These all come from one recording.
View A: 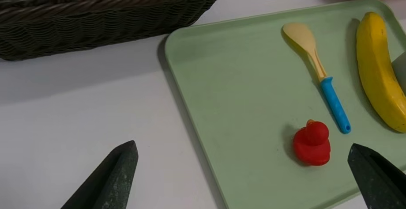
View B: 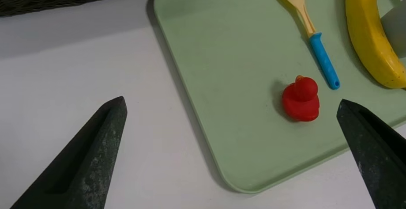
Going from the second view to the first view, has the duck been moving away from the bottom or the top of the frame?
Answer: The top.
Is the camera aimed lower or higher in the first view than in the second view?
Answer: Higher.
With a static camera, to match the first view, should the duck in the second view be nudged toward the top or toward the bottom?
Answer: Toward the bottom.
